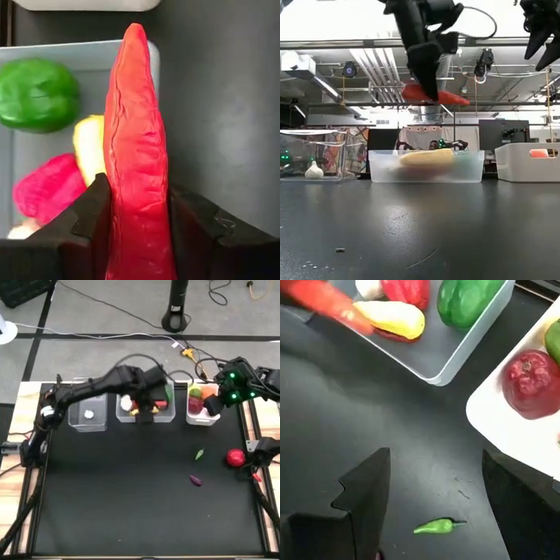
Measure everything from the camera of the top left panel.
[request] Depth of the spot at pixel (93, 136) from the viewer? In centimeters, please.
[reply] 21.3
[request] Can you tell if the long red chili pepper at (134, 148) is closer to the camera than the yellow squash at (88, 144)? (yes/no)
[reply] Yes.
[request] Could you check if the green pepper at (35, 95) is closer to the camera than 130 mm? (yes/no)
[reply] No.
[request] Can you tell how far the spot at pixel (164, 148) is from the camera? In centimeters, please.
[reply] 9.2
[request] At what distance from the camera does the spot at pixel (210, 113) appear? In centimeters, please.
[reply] 27.6
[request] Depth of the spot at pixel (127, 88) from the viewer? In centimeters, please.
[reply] 9.5
